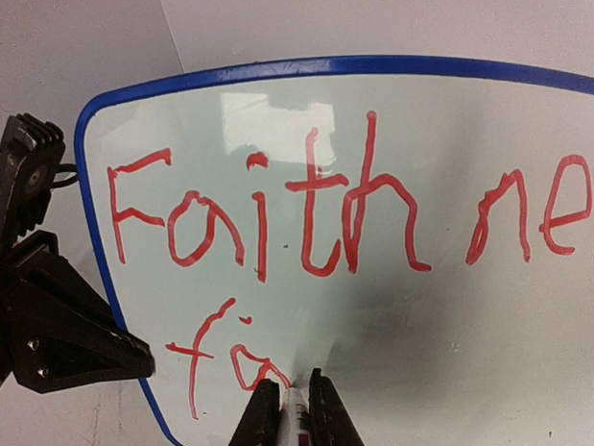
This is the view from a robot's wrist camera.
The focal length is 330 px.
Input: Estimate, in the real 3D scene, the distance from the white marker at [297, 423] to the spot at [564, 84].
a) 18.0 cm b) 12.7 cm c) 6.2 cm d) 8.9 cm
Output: b) 12.7 cm
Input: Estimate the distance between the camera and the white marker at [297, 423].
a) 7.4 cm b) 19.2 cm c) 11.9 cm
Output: a) 7.4 cm
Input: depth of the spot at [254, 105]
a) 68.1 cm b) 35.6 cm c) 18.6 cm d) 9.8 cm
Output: d) 9.8 cm
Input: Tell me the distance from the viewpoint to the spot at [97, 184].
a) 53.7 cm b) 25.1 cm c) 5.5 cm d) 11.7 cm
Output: d) 11.7 cm
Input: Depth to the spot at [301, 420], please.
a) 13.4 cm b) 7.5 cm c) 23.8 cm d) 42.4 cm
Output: b) 7.5 cm
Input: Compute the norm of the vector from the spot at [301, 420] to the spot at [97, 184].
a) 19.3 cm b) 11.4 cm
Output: b) 11.4 cm
